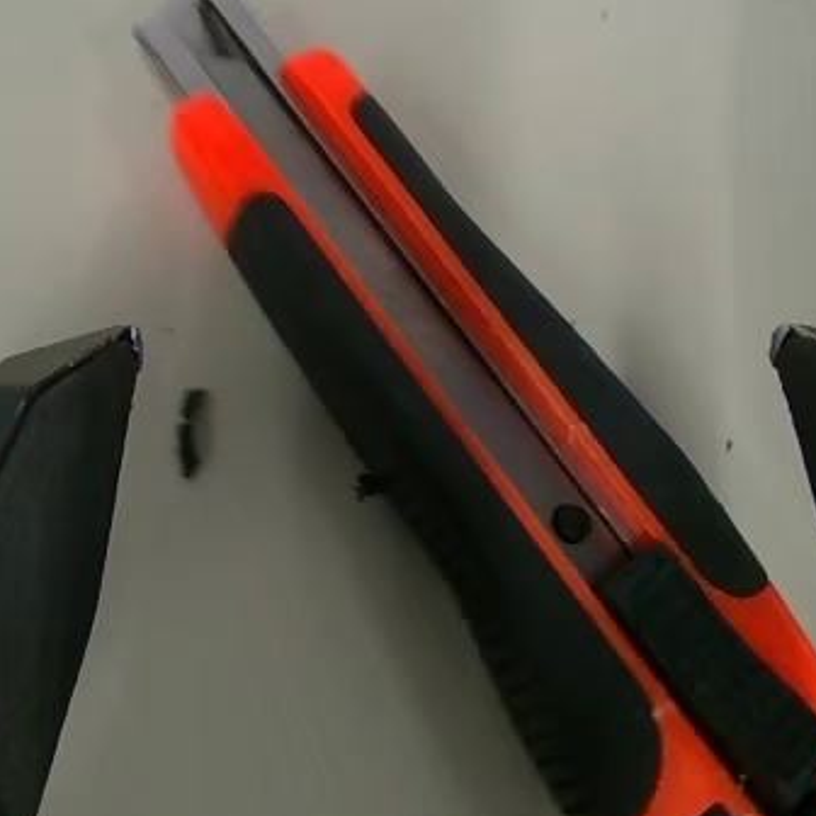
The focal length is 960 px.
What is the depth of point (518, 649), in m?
0.105
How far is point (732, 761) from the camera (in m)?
0.101
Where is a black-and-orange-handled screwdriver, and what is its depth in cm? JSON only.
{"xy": [678, 710], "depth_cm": 10.2}
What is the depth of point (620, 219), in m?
0.143
